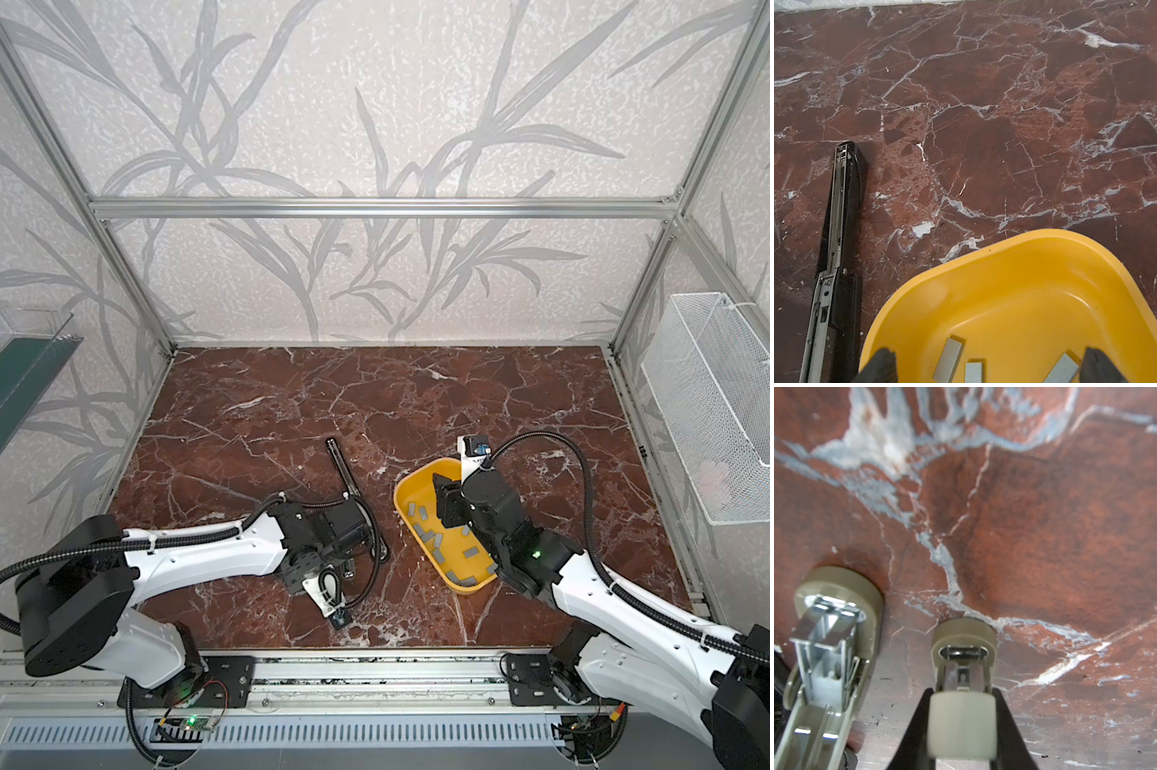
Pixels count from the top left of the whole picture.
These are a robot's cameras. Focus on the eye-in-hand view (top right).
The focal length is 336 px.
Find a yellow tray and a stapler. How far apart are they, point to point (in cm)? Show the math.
Yellow tray: at (1036, 248), depth ~ 22.1 cm
Stapler: at (842, 243), depth ~ 30.0 cm
Gap in the image plane ~ 16.1 cm
Depth gap = 30.0 - 22.1 = 7.9 cm
Distance = sqrt(gap in the image plane**2 + depth gap**2) = sqrt(16.1**2 + 7.9**2) = 17.9 cm
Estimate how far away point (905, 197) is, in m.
0.34
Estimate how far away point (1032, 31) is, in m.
0.45
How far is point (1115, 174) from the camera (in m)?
0.30
